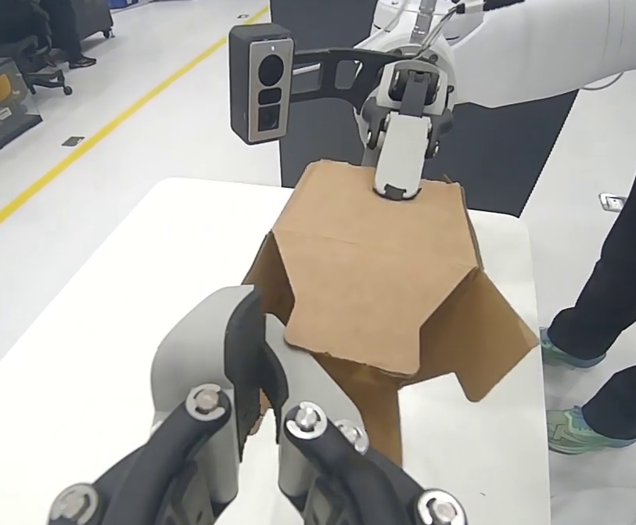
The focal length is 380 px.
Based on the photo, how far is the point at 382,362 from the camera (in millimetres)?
118

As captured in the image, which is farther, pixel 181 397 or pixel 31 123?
pixel 31 123

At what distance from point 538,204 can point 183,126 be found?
197.0 centimetres

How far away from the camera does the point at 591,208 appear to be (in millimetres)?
1800

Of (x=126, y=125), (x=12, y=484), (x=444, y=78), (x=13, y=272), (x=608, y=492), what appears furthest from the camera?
(x=126, y=125)

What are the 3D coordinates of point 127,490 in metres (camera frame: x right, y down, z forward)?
(-0.035, 0.043, 0.060)

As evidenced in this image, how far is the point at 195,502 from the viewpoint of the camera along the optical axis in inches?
2.89

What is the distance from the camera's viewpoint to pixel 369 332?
12.5 cm

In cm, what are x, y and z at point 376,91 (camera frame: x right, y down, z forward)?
(3.3, -10.0, 24.2)

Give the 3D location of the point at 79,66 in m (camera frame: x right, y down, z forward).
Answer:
(-2.203, -1.849, 3.377)

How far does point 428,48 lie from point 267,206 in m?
0.360

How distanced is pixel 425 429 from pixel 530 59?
0.318 m

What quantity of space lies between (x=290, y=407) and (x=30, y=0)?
395.7 cm

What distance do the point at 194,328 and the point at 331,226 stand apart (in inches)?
3.15

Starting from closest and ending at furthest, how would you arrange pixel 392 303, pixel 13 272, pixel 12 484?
pixel 392 303, pixel 12 484, pixel 13 272

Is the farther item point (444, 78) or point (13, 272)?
point (13, 272)

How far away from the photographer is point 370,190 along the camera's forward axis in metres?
0.191

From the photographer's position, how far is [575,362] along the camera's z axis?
1.149 m

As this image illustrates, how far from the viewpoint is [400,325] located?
129mm

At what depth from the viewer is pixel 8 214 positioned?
1.723 meters

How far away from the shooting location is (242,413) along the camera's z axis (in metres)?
0.104

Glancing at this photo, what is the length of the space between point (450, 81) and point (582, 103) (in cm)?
285.4

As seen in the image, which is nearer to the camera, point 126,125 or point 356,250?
point 356,250
